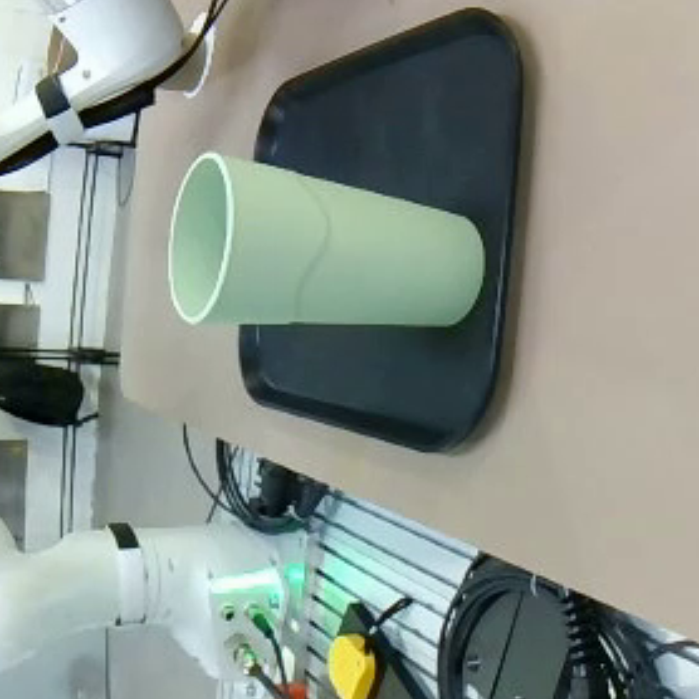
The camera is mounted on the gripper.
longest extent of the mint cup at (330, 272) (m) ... 0.173
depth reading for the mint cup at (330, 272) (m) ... 0.447
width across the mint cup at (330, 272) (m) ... 0.075
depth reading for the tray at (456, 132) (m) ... 0.513
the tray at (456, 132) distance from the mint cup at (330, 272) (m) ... 0.145
